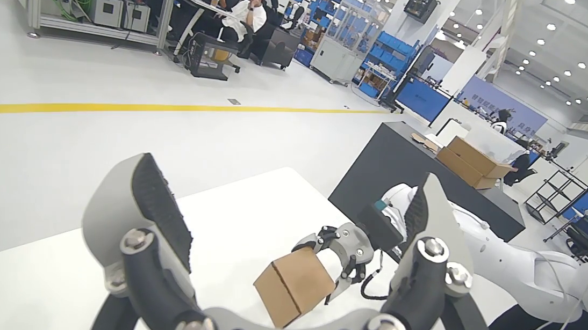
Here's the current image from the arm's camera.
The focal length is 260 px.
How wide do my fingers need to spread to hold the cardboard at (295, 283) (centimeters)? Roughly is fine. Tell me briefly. I'd say 10 cm.
